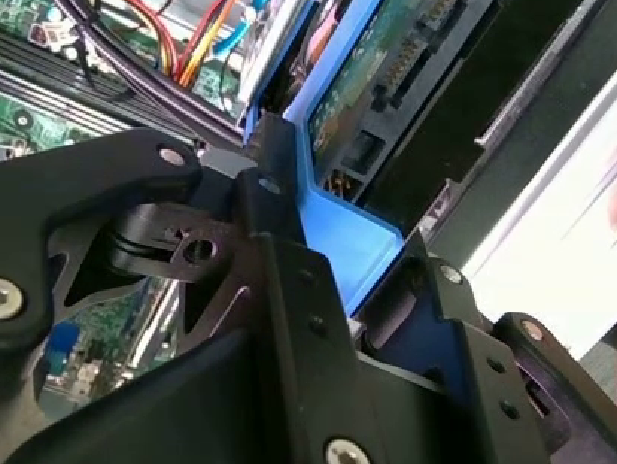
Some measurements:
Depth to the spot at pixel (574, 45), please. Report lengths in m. About 0.191 meters from the camera.
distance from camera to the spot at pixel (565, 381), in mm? 109 millimeters.
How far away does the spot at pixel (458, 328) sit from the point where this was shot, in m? That's 0.105 meters.
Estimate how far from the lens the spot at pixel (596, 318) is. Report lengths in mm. Estimated at 491 millimeters.
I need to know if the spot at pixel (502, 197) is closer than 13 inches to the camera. yes
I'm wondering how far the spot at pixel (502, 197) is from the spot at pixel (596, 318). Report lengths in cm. I get 33.0 centimeters.
